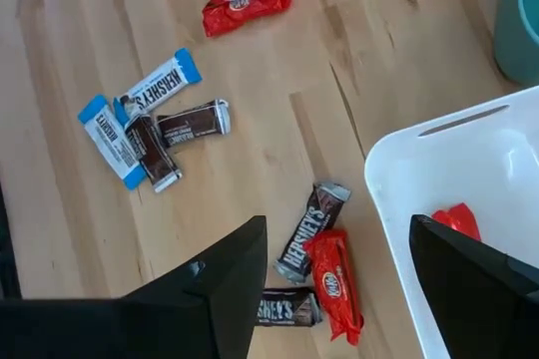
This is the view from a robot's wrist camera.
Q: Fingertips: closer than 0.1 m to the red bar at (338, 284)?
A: No
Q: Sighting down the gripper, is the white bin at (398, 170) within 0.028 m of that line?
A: No
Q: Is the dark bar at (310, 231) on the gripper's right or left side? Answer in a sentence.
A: I'd say left.
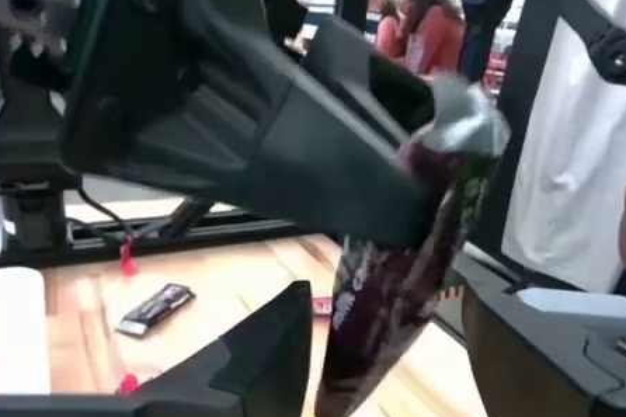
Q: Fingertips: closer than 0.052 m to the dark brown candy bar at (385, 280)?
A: Yes
